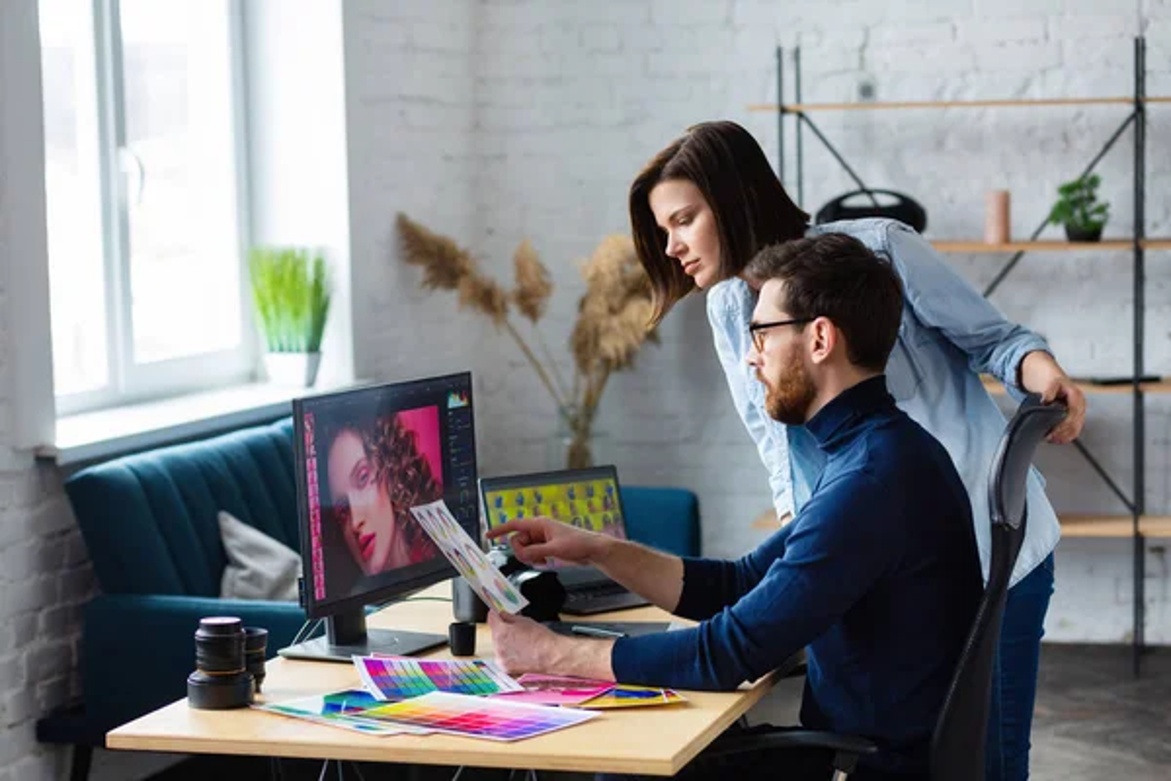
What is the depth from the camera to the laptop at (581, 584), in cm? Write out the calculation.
Opposite edges: (552, 470), (575, 614)
Physical size across the view ≈ 26.4 cm
Apparent size = √((575 - 552)² + (614 - 470)²) = 146 px
Focal length ≈ 1730 px
Distance from the camera = focal length · physical size / apparent size = 1730 · 26.4 / 146 = 312.8 cm
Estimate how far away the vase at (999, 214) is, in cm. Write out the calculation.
Opposite edges: (998, 189), (997, 245)
Physical size across the view ≈ 16.8 cm
Apparent size = √((998 - 997)² + (245 - 189)²) = 56 px
Distance from the camera = focal length · physical size / apparent size = 1730 · 16.8 / 56 = 519.0 cm
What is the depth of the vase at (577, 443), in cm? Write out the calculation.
Opposite edges: (581, 410), (581, 468)
Physical size across the view ≈ 18.6 cm
Apparent size = 468 - 410 = 58 px
Distance from the camera = focal length · physical size / apparent size = 1730 · 18.6 / 58 = 554.8 cm
